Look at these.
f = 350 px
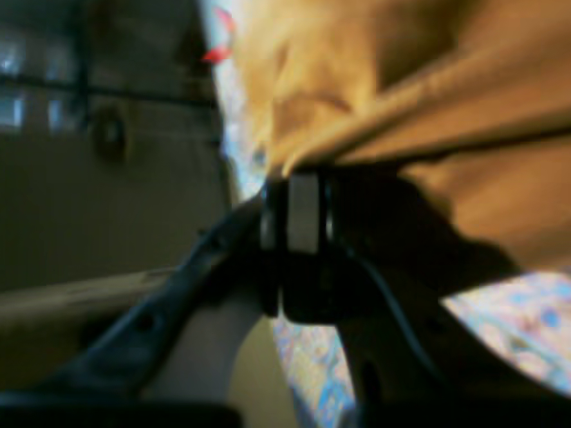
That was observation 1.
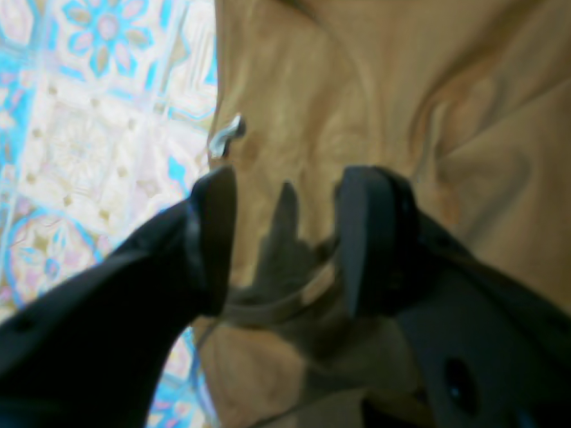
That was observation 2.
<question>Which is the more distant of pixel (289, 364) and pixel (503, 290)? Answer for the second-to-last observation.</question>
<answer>pixel (289, 364)</answer>
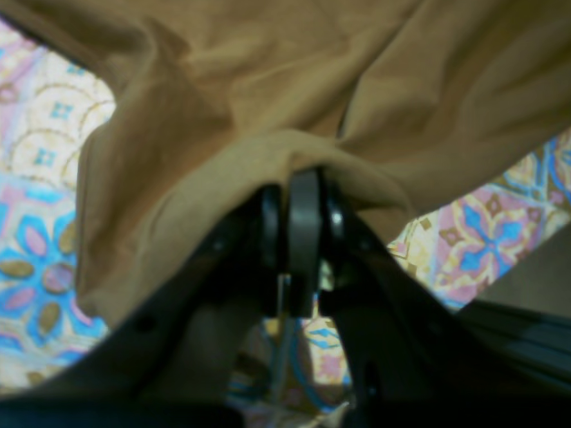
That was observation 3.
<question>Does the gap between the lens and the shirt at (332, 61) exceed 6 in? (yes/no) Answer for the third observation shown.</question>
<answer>Yes</answer>
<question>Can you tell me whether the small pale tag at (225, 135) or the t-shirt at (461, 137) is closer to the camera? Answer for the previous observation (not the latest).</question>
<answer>t-shirt</answer>
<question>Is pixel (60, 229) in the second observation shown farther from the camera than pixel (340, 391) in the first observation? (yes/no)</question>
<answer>No</answer>
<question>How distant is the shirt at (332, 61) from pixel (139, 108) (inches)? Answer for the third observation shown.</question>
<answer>4.9</answer>
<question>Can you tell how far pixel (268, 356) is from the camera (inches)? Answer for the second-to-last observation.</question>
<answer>8.7</answer>
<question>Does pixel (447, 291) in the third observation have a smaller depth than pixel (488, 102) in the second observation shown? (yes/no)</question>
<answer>No</answer>
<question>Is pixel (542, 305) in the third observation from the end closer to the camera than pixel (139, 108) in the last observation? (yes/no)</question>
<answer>No</answer>
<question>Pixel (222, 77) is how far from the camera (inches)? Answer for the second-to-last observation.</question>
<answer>8.8</answer>
